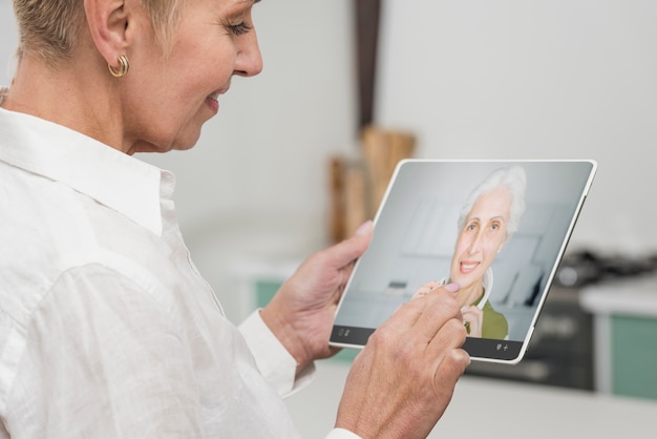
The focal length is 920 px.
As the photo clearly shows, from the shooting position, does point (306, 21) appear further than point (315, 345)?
Yes

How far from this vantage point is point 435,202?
4.02 ft

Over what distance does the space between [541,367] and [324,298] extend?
4.55ft

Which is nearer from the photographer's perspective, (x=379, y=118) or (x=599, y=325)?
(x=599, y=325)

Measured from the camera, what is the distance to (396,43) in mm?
3297

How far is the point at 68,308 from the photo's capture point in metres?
0.73

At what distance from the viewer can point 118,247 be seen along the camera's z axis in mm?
770

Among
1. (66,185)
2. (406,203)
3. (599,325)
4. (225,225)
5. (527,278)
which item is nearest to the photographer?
(66,185)

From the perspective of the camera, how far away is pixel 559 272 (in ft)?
8.47

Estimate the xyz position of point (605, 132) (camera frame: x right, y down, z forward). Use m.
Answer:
(0.88, -0.28, 2.93)

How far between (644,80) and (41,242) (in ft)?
8.10

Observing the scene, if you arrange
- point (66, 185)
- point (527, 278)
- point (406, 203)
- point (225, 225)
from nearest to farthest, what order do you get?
1. point (66, 185)
2. point (527, 278)
3. point (406, 203)
4. point (225, 225)

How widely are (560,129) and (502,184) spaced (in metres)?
1.93

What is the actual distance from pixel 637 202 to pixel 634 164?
0.12 m

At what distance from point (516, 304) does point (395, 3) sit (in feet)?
7.87

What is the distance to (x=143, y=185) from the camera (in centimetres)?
88

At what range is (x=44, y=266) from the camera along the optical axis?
29.5 inches

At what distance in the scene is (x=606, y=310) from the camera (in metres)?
2.38

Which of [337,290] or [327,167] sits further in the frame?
[327,167]

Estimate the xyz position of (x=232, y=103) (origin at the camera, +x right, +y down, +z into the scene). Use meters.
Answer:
(-0.30, -0.36, 2.87)

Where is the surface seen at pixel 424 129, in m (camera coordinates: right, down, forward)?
(0.34, -0.32, 3.28)

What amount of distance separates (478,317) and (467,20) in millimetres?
2264

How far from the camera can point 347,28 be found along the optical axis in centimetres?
333
